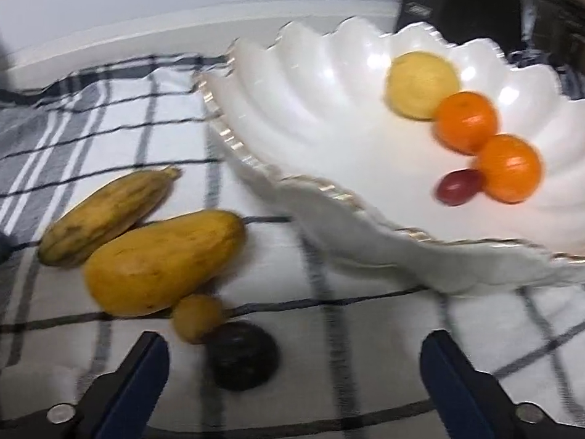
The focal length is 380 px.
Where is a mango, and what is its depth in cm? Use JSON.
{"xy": [165, 269], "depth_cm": 14.5}
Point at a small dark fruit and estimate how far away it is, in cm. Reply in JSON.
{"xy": [243, 355], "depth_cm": 13.6}
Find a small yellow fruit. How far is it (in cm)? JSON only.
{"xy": [198, 317], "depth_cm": 15.0}
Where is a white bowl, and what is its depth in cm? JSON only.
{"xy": [319, 127], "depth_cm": 27.5}
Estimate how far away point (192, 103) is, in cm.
32.4
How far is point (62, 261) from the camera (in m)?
0.17
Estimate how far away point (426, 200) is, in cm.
22.3
